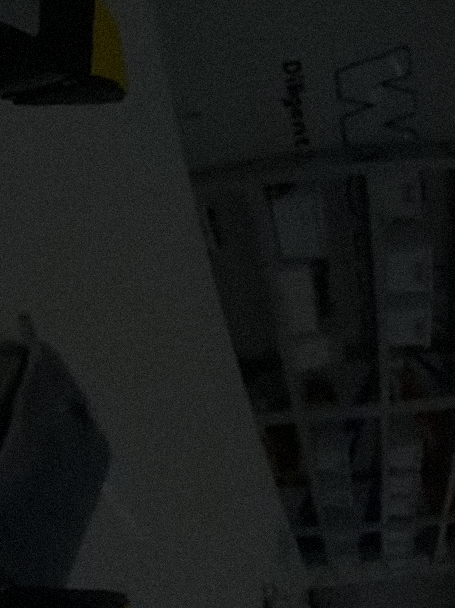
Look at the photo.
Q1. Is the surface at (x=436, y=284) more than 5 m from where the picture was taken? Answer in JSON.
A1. {"estimate": false}

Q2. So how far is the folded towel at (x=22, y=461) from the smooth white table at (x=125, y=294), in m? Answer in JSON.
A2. {"estimate_m": 0.35}

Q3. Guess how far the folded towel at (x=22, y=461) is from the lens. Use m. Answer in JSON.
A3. {"estimate_m": 0.27}

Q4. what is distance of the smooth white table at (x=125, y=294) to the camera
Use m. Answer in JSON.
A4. {"estimate_m": 0.59}

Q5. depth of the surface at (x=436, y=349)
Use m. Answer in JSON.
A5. {"estimate_m": 2.79}

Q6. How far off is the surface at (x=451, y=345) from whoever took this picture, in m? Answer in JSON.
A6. {"estimate_m": 2.63}

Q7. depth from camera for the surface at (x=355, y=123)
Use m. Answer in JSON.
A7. {"estimate_m": 2.21}

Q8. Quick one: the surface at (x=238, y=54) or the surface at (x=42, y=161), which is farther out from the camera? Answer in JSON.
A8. {"estimate": "surface at (x=238, y=54)"}

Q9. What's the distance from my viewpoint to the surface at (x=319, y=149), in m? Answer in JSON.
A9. {"estimate_m": 2.33}

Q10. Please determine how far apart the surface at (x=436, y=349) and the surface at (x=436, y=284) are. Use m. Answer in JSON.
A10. {"estimate_m": 0.54}

